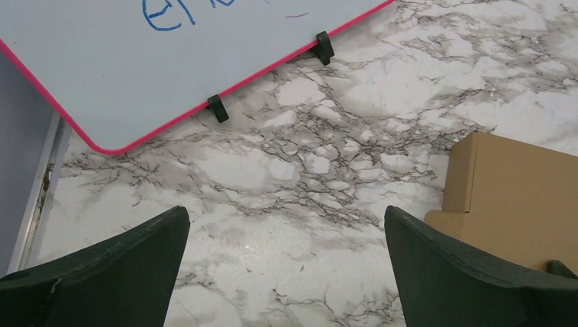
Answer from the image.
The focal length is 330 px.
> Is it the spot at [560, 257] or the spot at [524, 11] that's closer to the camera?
spot at [560, 257]
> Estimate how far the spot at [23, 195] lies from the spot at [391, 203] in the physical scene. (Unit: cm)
41.3
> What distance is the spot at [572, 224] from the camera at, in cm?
31.3
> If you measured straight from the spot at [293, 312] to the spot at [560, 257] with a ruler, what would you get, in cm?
26.5
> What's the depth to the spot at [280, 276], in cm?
34.2
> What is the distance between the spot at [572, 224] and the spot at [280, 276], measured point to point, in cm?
29.7
